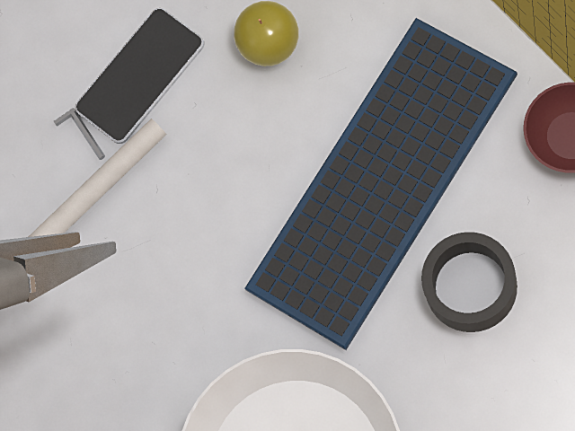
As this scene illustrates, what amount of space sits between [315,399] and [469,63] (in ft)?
1.33

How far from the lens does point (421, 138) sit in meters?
2.01

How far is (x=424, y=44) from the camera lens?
80.38 inches

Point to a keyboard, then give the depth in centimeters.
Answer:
(381, 182), 200.7 centimeters

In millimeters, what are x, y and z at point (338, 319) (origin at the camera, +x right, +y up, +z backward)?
(54, -111, -1977)

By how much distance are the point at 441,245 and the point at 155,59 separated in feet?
1.32

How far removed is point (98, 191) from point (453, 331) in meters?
0.42

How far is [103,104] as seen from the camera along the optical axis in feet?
6.86

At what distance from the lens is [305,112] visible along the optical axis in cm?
205.9

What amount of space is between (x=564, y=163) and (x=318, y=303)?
30.5cm

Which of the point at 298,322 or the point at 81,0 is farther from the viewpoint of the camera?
the point at 81,0

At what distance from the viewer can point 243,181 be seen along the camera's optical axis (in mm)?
2050

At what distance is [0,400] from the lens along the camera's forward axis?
2.03 m

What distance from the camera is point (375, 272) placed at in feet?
6.50

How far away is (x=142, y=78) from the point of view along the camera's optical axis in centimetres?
209.2

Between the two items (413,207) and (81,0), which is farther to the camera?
(81,0)

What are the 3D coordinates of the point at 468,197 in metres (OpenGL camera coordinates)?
(0.197, 0.019, -2.005)
